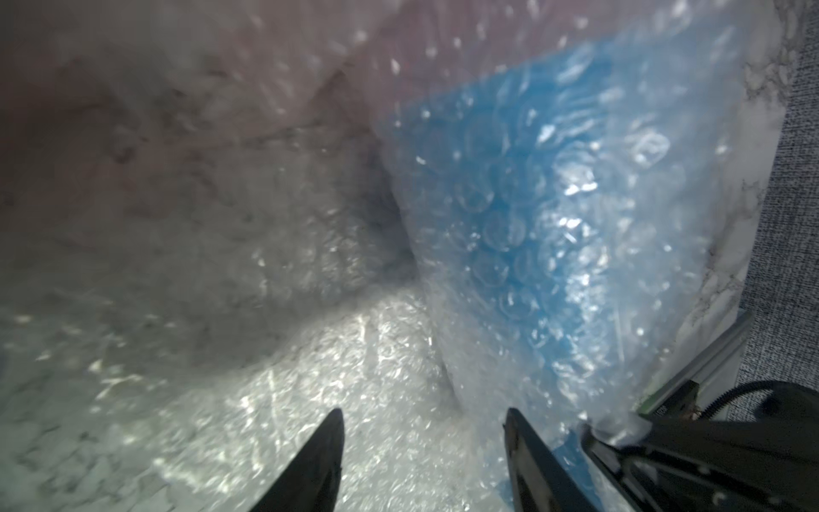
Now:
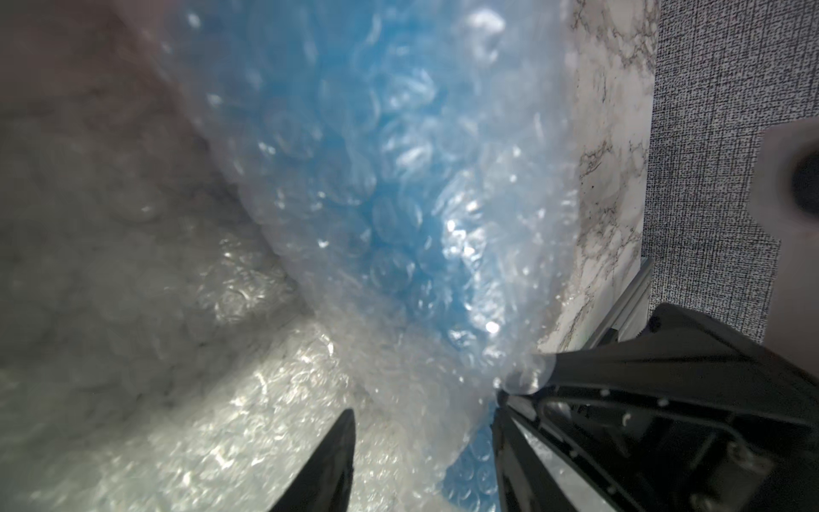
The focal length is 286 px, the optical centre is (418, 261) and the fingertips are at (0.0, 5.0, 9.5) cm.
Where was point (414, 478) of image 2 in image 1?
[483, 471]
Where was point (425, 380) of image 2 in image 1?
[513, 392]
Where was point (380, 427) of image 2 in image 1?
[454, 421]
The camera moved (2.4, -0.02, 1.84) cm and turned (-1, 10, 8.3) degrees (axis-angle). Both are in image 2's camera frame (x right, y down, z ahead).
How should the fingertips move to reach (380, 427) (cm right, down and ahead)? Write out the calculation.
In image 1: (454, 421)
Lens distortion: small
With the camera's turn undone = (454, 421) rotated by (1, -10, -8.3) degrees = (426, 409)
Shift in x = 426 - 380 = 46 px
Pixels from centre = 426 - 418 = 8 px
Depth = (focal length × move right - pixels from centre × move ahead) / shift = (286 × 2.4 - 8 × 1.84) / 46 = (686.4 - 14.72) / 46 = 671.68 / 46 = 14.6 cm
Right of the camera ≈ -2.0 cm
Down from the camera ≈ 8.0 cm
Offset = (right, down, depth) - fingertips = (-2.0, 8.0, 14.6) - (0.0, 5.0, 9.5) = (-2.0, 3.0, 5.1) cm
If I closed now, would that point be between the fingertips? no
